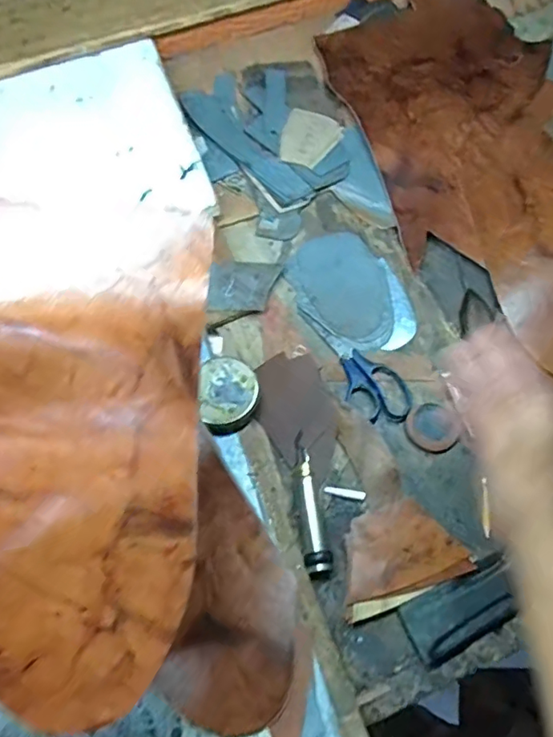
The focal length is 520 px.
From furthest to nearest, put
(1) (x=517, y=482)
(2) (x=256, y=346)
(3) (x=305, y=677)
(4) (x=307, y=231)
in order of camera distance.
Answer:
(4) (x=307, y=231), (2) (x=256, y=346), (3) (x=305, y=677), (1) (x=517, y=482)

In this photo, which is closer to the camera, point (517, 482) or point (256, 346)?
point (517, 482)

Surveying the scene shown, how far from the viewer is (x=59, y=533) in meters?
0.308

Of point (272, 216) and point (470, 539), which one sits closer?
point (470, 539)

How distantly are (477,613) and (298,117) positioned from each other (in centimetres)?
64.1

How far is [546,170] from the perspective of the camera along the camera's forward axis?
0.685 meters

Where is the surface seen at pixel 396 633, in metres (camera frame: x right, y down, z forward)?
(0.111, 0.244, 0.481)

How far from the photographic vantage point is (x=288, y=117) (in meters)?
0.736

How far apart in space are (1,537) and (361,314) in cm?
44.5

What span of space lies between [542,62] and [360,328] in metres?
0.520

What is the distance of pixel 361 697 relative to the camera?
0.466 meters

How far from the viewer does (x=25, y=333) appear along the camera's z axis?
283mm

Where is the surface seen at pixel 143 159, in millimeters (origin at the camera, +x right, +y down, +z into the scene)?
(-174, -272, 680)

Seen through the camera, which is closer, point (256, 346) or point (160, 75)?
point (256, 346)

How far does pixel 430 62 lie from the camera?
774 mm

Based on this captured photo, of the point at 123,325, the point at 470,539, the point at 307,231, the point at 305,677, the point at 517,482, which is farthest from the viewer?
the point at 307,231

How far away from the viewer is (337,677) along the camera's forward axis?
0.448 m

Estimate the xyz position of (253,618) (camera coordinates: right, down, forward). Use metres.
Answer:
(-0.020, 0.221, 0.461)

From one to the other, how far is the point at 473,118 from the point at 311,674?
71.7cm

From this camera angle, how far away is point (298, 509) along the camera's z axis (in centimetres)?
53.9

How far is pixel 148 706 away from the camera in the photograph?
45.0 cm

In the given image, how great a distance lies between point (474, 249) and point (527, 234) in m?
0.067

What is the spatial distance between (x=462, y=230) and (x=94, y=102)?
20.71 inches
